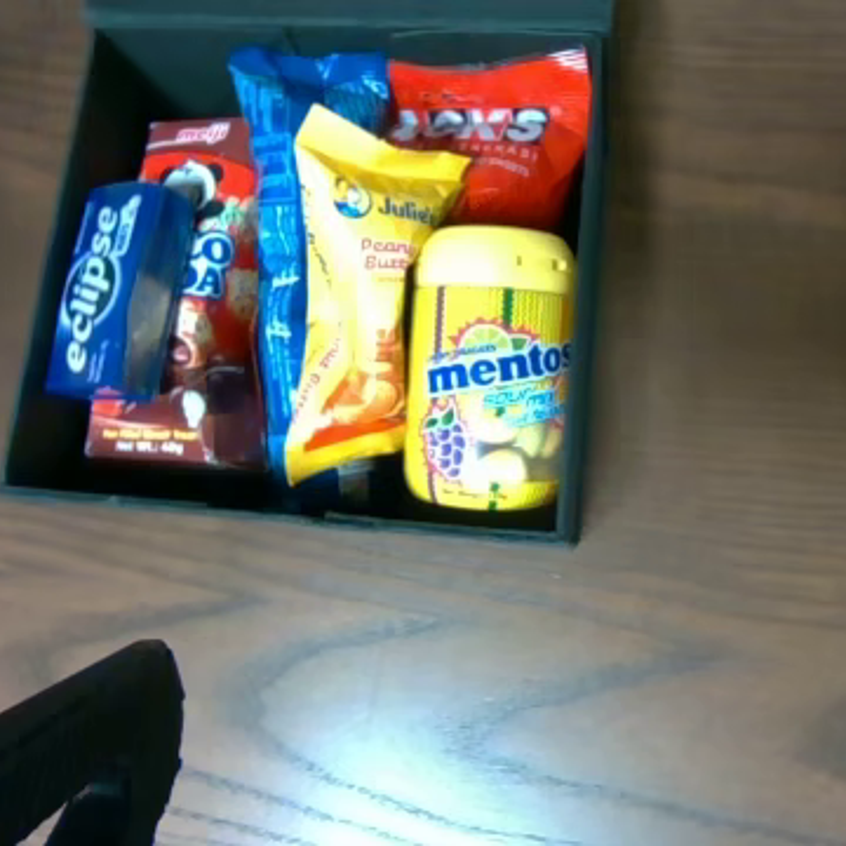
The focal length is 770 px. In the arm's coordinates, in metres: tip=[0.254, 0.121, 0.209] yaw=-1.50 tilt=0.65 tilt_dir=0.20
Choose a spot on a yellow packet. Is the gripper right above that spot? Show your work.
Yellow packet: pixel (381, 189)
Where the gripper would land: (589, 620)
Gap right in the picture ~ -0.064 m
Gap up in the picture ~ 0.139 m
Picture right, in the arm's axes = (cos(yaw), sin(yaw)) = (cos(-1.50), sin(-1.50)) = (0.071, -0.997)
Picture up, in the arm's axes = (-sin(yaw), cos(yaw)) = (0.997, 0.071)
Move = gap right * picture right + gap up * picture up = -0.064 * (0.071, -0.997) + 0.139 * (0.997, 0.071) = (0.134, 0.074) m
Target = tip + move = (0.254, 0.121) + (0.134, 0.074) = (0.388, 0.195) m
Length of the move = sqrt(0.134**2 + 0.074**2) = 0.153 m
Lined up (within 0.02 m)? 0.153 >= 0.02, so no
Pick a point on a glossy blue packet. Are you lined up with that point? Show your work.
Glossy blue packet: pixel (125, 280)
Where the gripper would land: (589, 620)
Gap right in the picture ~ -0.156 m
Gap up in the picture ~ 0.114 m
Picture right, in the arm's axes = (cos(yaw), sin(yaw)) = (cos(-1.50), sin(-1.50)) = (0.071, -0.997)
Picture up, in the arm's axes = (-sin(yaw), cos(yaw)) = (0.997, 0.071)
Move = gap right * picture right + gap up * picture up = -0.156 * (0.071, -0.997) + 0.114 * (0.997, 0.071) = (0.103, 0.164) m
Target = tip + move = (0.254, 0.121) + (0.103, 0.164) = (0.357, 0.285) m
Length of the move = sqrt(0.103**2 + 0.164**2) = 0.194 m
Lined up (within 0.02 m)? 0.194 >= 0.02, so no
